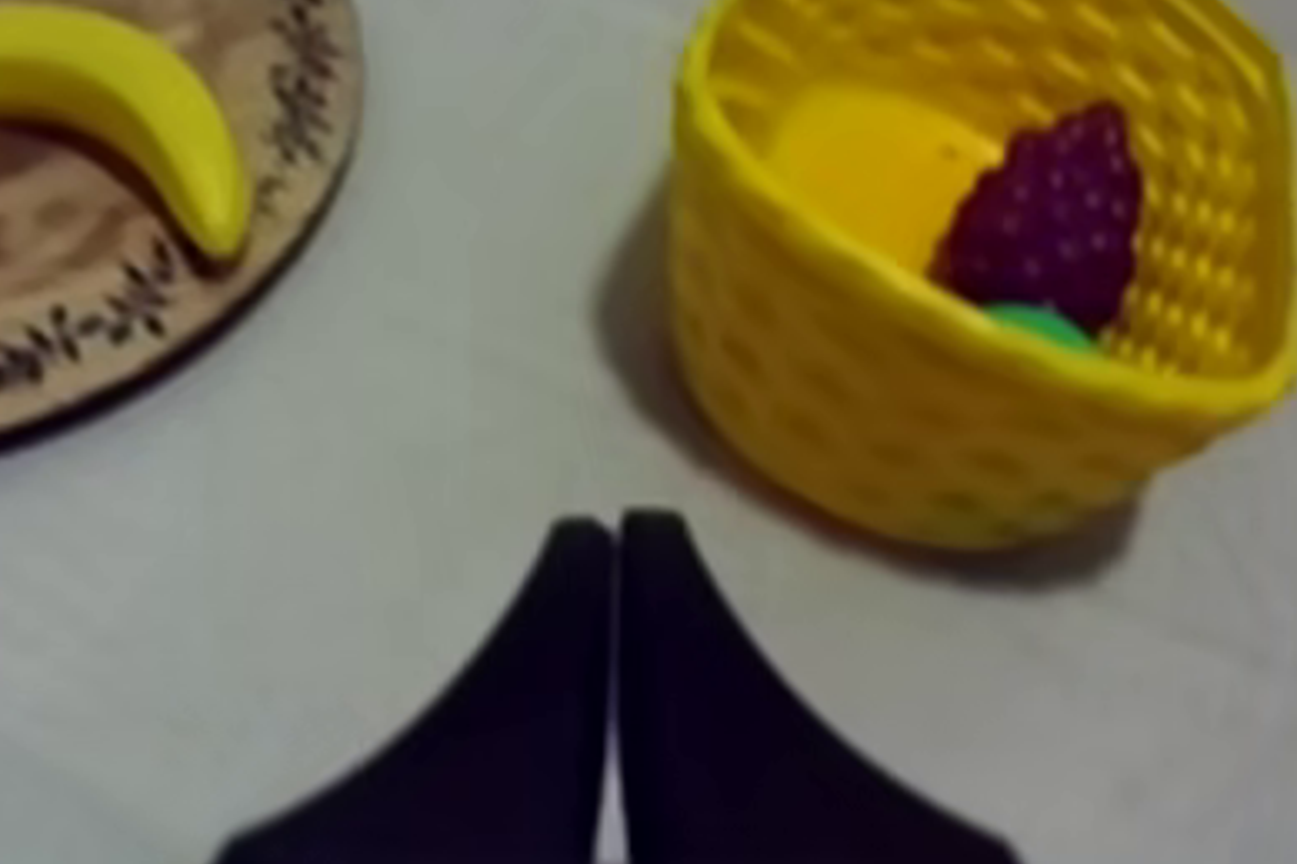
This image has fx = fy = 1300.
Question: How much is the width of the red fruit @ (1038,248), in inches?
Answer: Approx. 2.1 in

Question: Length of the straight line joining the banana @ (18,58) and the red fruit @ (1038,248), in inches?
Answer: Approx. 12.4 in

